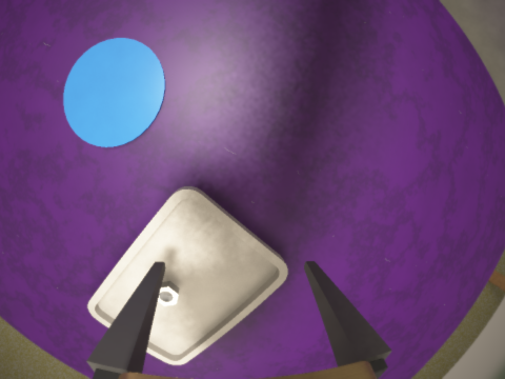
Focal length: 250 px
Figure out whether the coaster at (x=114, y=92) lies left or right of the hand.
Options: left | right
Answer: left
Figure out whether the tray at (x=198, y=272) lies left or right of the hand.
Options: right | left
Answer: left
Figure out whether the spot at (x=354, y=216) lies left or right of the hand.
Options: left | right
Answer: right
Figure out whether the nut lies left or right of the hand.
Options: left | right
Answer: left
